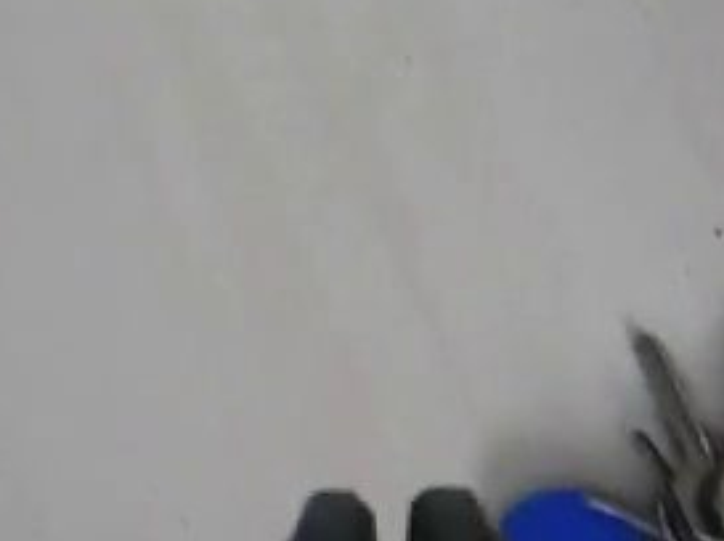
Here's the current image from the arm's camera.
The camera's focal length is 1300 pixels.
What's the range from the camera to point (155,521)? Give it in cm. About 29 centimeters
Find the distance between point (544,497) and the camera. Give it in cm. About 29 centimeters
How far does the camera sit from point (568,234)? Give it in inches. About 12 inches
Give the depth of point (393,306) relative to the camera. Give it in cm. About 30 centimeters
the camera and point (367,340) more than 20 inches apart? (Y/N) N
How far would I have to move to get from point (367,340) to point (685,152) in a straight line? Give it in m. About 0.09 meters
